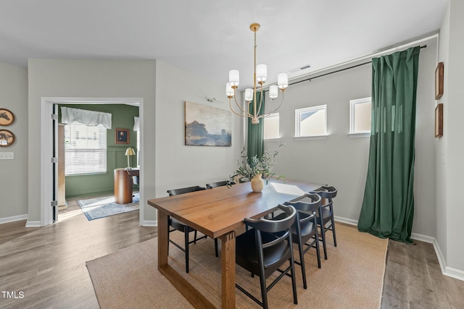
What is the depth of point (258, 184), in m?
2.402
